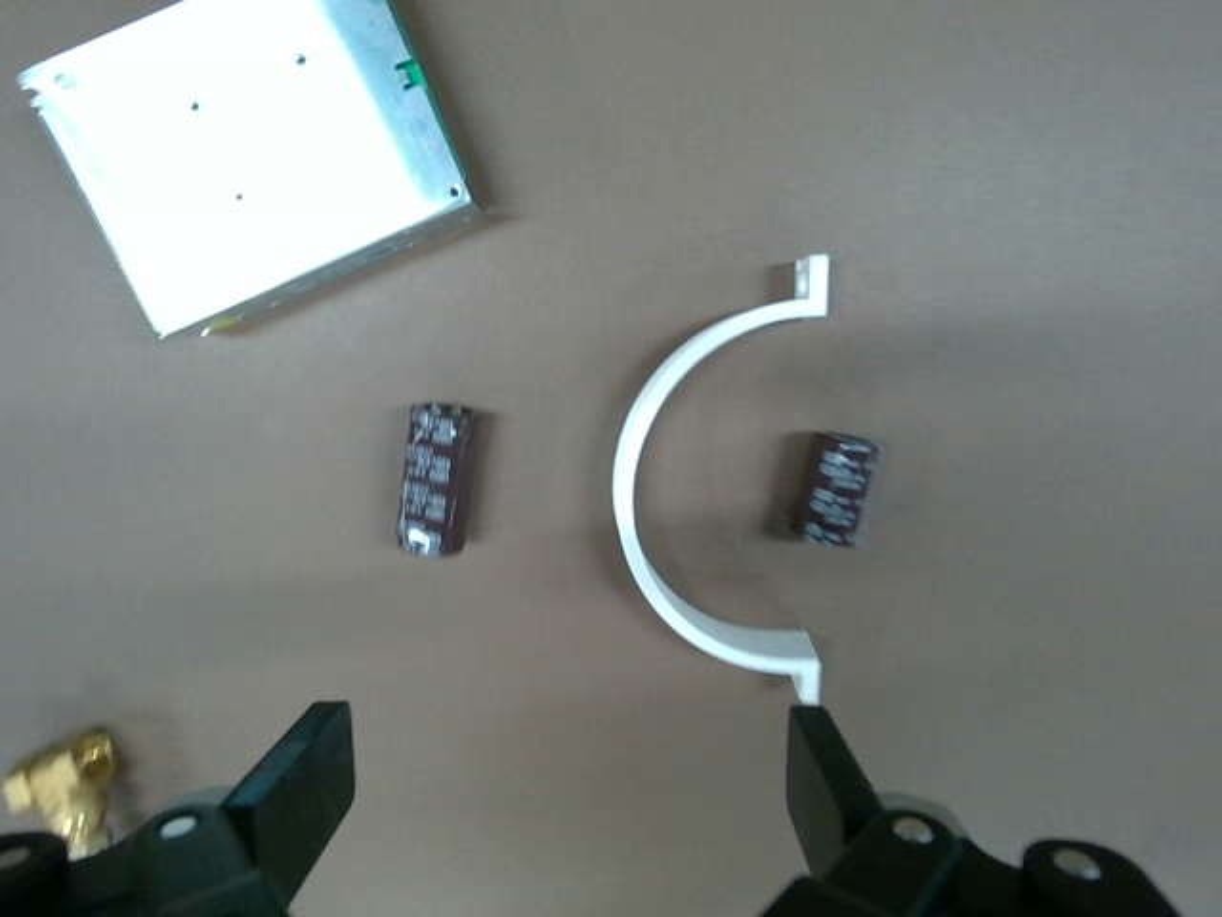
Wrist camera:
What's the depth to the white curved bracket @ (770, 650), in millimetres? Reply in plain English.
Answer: The range from the camera to the white curved bracket @ (770, 650) is 340 mm.
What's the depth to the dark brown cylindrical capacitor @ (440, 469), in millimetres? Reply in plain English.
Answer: The range from the camera to the dark brown cylindrical capacitor @ (440, 469) is 306 mm.
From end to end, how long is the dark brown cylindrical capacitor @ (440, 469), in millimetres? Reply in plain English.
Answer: Lengthwise, the dark brown cylindrical capacitor @ (440, 469) comes in at around 63 mm.
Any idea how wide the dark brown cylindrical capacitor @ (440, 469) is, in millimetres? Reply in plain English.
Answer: The estimated width of the dark brown cylindrical capacitor @ (440, 469) is 27 mm.
